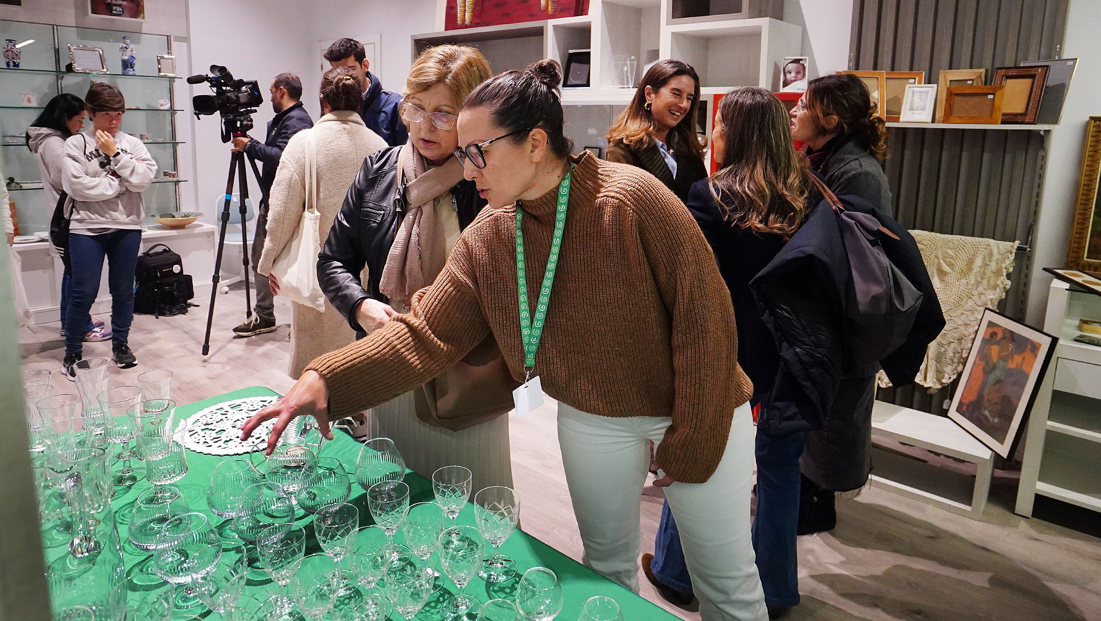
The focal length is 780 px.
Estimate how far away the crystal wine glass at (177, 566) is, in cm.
123.9
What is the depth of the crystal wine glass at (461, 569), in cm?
122.6
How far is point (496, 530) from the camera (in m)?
1.329
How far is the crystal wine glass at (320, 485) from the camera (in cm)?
147.5
